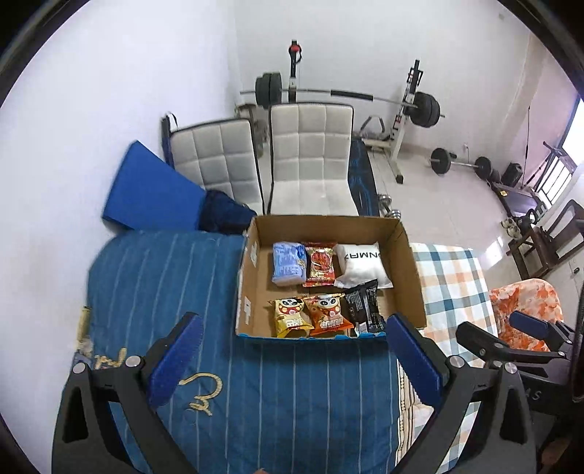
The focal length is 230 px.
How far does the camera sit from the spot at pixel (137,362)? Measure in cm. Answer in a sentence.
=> The range from the camera to the spot at pixel (137,362) is 6.4 centimetres.
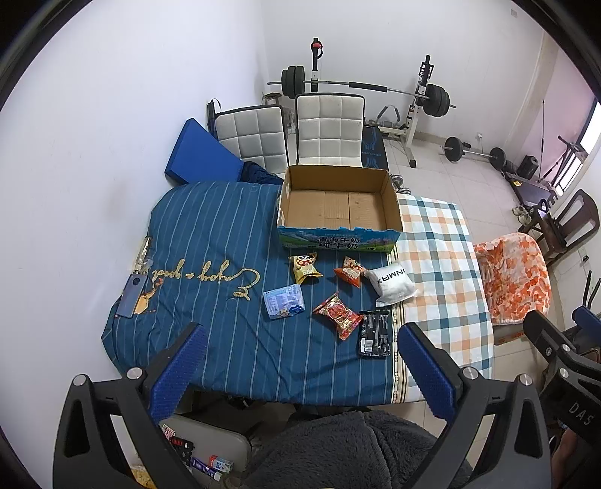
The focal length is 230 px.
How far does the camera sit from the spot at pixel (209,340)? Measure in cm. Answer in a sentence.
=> The range from the camera to the spot at pixel (209,340) is 54.4 centimetres.
